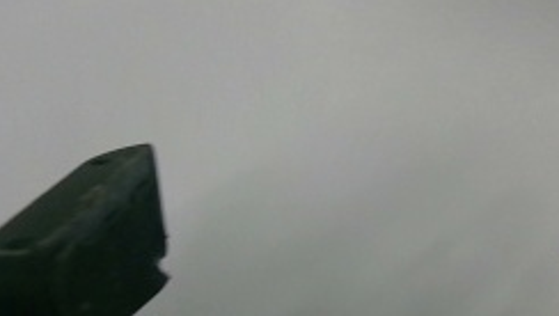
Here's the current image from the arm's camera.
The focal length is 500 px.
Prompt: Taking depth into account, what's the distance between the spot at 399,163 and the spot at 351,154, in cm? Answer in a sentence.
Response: The distance separating the spot at 399,163 and the spot at 351,154 is roughly 1.7 cm.

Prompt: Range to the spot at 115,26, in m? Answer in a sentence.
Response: The camera sees the spot at 115,26 at a depth of 0.240 m.

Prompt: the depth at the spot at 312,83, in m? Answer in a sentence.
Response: From the viewpoint of this photo, the spot at 312,83 is 0.201 m away.

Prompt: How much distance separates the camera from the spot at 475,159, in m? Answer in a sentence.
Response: The distance from the camera to the spot at 475,159 is 0.167 m.

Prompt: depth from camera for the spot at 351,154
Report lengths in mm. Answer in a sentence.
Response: The spot at 351,154 has a depth from the camera of 175 mm.

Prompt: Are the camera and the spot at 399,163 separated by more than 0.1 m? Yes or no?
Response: Yes.

